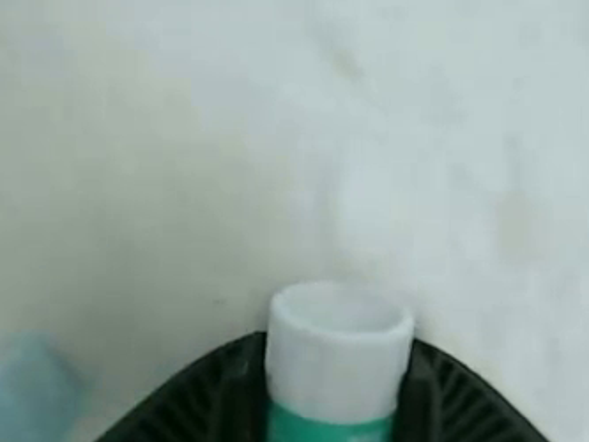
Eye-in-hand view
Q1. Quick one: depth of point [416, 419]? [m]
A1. 0.12 meters.

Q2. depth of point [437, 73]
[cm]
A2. 13 centimeters.

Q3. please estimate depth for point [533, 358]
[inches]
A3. 6 inches.

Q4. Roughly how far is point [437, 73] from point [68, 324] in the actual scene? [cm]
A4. 8 centimeters.

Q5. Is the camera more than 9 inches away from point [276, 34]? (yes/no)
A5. No.

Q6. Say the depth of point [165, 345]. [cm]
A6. 15 centimeters.

